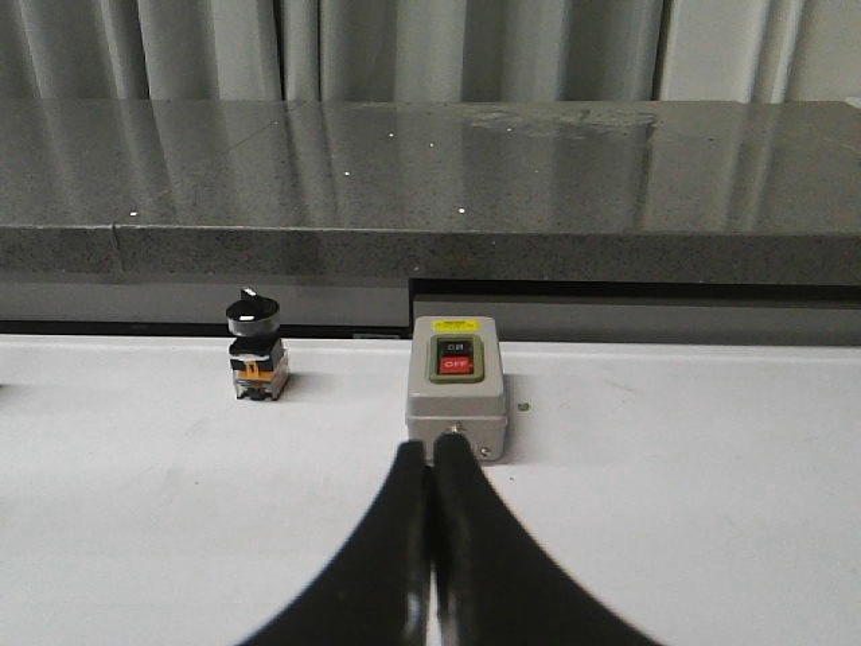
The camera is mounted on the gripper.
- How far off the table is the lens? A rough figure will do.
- 26 cm.
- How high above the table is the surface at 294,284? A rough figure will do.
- 5 cm.
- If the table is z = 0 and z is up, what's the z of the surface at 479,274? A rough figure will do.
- 6 cm.
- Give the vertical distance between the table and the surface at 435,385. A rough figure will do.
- 5 cm.
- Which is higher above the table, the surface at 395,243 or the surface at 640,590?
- The surface at 395,243.
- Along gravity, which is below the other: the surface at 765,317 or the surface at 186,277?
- The surface at 765,317.
